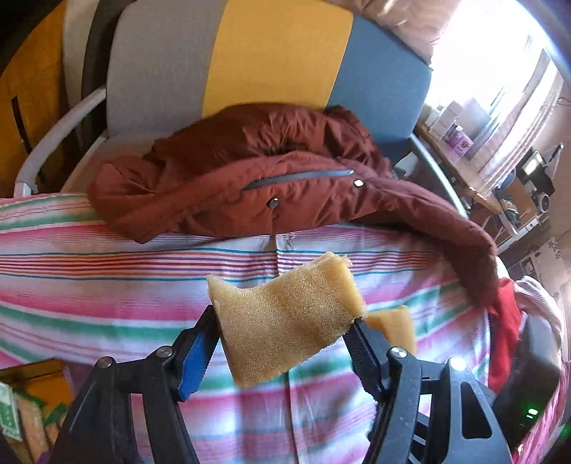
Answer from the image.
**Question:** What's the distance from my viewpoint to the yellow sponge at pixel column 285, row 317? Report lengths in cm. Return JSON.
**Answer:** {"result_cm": 9.2}

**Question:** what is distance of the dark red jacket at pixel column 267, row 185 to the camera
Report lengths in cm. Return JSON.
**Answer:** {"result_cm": 19.0}

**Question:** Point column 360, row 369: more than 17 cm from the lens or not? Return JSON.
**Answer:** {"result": false}

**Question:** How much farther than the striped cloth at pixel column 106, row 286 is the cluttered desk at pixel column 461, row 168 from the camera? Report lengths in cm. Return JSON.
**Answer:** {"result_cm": 51.1}

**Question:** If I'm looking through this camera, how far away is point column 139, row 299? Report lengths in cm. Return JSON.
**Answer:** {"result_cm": 16.7}

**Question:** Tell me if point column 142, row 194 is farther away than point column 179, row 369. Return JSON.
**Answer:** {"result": true}

